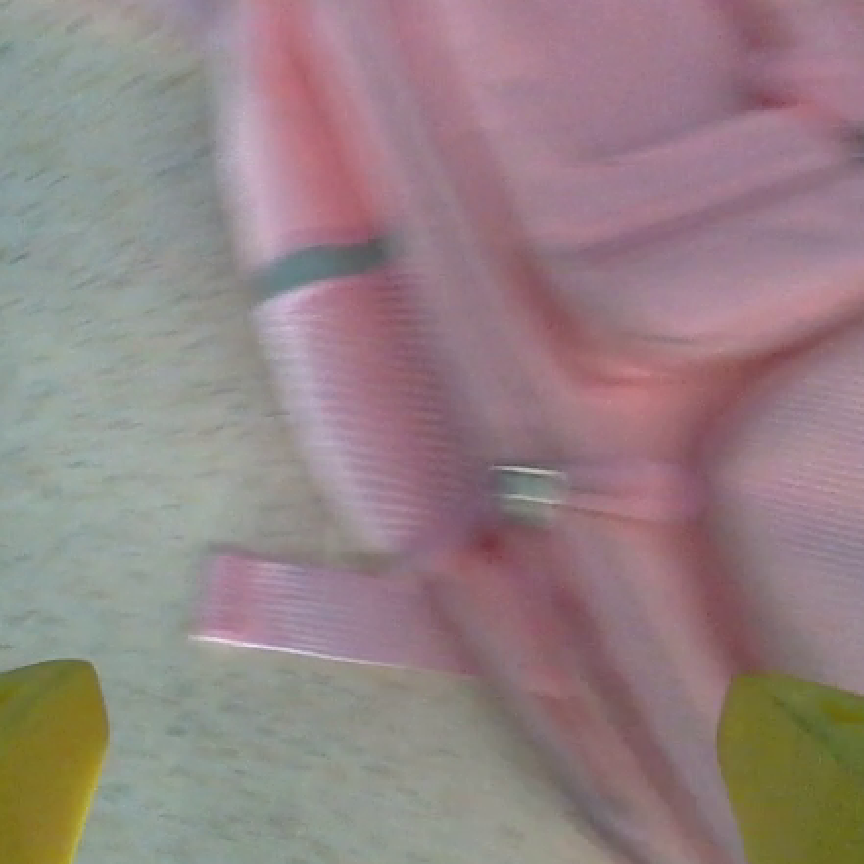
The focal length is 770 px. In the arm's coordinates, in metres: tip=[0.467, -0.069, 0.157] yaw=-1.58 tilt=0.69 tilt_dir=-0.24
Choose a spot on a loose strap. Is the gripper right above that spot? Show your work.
Loose strap: pixel (332, 618)
Spot straight below the gripper: (323, 634)
Gap right in the image ≈ 0.002 m
Gap up in the image ≈ 0.005 m
Image right, in the arm's axes = (cos(yaw), sin(yaw)) = (cos(-1.58), sin(-1.58)) = (-0.009, -1.000)
Image up, in the arm's axes = (-sin(yaw), cos(yaw)) = (1.000, -0.009)
Move = gap right × image right + gap up × image up = 0.002 × (-0.009, -1.000) + 0.005 × (1.000, -0.009) = (0.005, -0.002) m
Goal = tip + move = (0.467, -0.069) + (0.005, -0.002) = (0.472, -0.071) m
Distance to move = √(0.005² + (-0.002)²) = 0.005 m
Lined up (within 0.02 m)? 0.005 < 0.02, so yes
